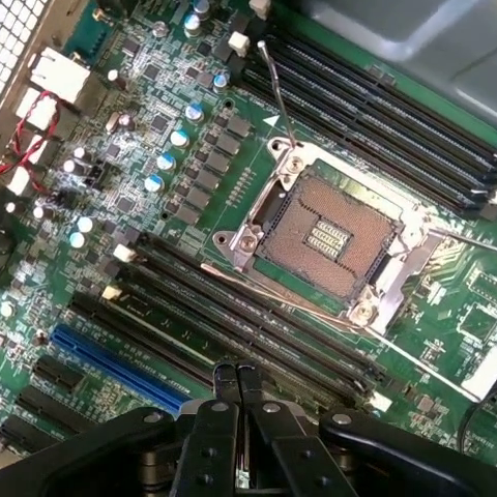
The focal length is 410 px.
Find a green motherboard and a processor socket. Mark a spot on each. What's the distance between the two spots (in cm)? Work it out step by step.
Green motherboard: at (465, 299), depth ≈ 21.2 cm
Processor socket: at (326, 237), depth ≈ 21.3 cm
Difference across the image ≈ 8.0 cm
Depth difference = 21.3 - 21.2 = 0.1 cm
Total distance = √(difference across the image² + depth difference²) = √(8.0² + 0.1²) = 8.0 cm
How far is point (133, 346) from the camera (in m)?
0.214
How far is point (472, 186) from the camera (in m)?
0.202
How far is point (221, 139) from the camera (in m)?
0.206
